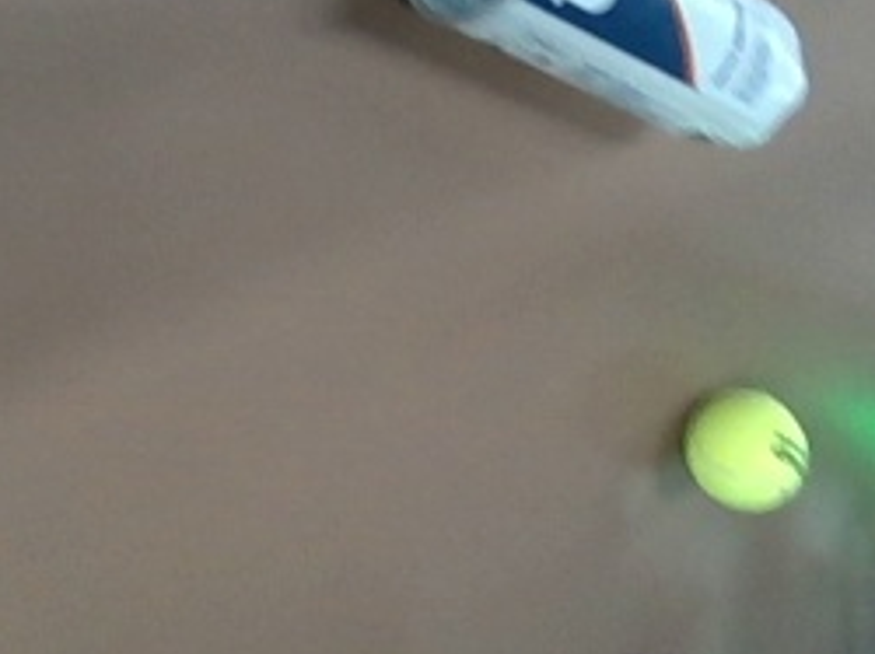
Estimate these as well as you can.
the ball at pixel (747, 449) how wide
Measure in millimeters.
69 millimeters
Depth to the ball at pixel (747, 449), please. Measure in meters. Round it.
0.76 meters
